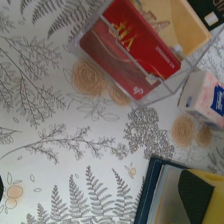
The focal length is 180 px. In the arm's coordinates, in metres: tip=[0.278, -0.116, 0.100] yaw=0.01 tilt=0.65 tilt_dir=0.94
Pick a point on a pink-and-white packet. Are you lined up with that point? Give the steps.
Pink-and-white packet: pixel (207, 101)
Where the gripper would land if lowered vertically: (52, 153)
Offset right in the image ≈ 0.181 m
Offset up in the image ≈ 0.052 m
Image right, in the arm's axes = (cos(yaw), sin(yaw)) = (cos(0.01), sin(0.01)) = (1.000, 0.010)
Image up, in the arm's axes = (-sin(yaw), cos(yaw)) = (-0.010, 1.000)
Move = offset right · image right + offset up · image up = 0.181 · (1.000, 0.010) + 0.052 · (-0.010, 1.000) = (0.180, 0.054) m
Target = tip + move = (0.278, -0.116) + (0.180, 0.054) = (0.458, -0.062) m
Length of the move = √(0.180² + 0.054²) = 0.188 m
Lined up (within 0.02 m)? 0.188 ≥ 0.02, so no
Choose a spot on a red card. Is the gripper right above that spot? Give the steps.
Red card: pixel (129, 44)
Where the gripper would land if lowered vertically: (52, 153)
Offset right in the image ≈ 0.064 m
Offset up in the image ≈ 0.100 m
Image right, in the arm's axes = (cos(yaw), sin(yaw)) = (cos(0.01), sin(0.01)) = (1.000, 0.010)
Image up, in the arm's axes = (-sin(yaw), cos(yaw)) = (-0.010, 1.000)
Move = offset right · image right + offset up · image up = 0.064 · (1.000, 0.010) + 0.100 · (-0.010, 1.000) = (0.063, 0.101) m
Target = tip + move = (0.278, -0.116) + (0.063, 0.101) = (0.341, -0.015) m
Length of the move = √(0.063² + 0.101²) = 0.119 m
Lined up (within 0.02 m)? 0.119 ≥ 0.02, so no
